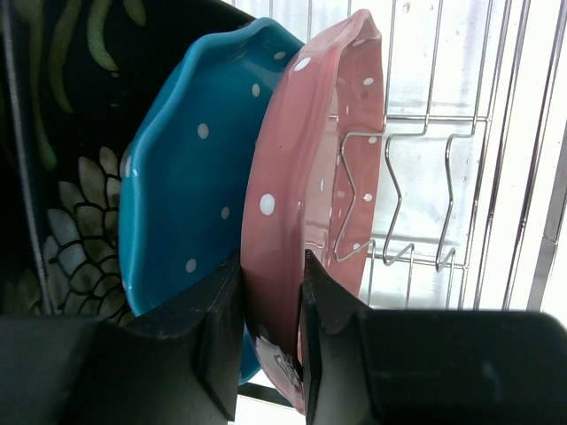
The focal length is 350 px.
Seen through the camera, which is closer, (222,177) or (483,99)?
(222,177)

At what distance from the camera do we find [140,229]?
122 millimetres

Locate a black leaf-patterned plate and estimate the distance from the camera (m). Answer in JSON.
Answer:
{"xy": [80, 133], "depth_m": 0.133}

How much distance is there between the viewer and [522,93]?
0.241m

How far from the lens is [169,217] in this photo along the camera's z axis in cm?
13.3

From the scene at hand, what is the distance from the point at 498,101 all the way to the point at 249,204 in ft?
0.734

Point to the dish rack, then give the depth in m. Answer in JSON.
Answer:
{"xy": [434, 117], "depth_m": 0.259}

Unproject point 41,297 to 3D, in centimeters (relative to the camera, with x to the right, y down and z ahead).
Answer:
(-8.5, 2.8, 11.9)

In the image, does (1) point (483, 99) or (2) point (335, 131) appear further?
(1) point (483, 99)

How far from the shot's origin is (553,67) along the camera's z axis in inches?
9.15

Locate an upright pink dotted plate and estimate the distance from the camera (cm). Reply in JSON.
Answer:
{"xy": [301, 177], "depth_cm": 10.8}

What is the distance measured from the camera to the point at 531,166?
24.9 cm

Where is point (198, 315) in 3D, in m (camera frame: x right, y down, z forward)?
(-0.020, 0.022, 0.078)

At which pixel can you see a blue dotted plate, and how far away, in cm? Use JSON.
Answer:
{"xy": [195, 186], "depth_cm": 14.4}

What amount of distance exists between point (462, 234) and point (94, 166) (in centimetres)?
25.9

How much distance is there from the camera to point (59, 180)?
4.95 inches

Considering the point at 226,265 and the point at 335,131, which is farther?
the point at 335,131

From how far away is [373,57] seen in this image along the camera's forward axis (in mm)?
201

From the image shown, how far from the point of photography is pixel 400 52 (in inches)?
10.07

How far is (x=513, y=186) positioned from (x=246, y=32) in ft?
0.728

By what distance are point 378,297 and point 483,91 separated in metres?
0.181
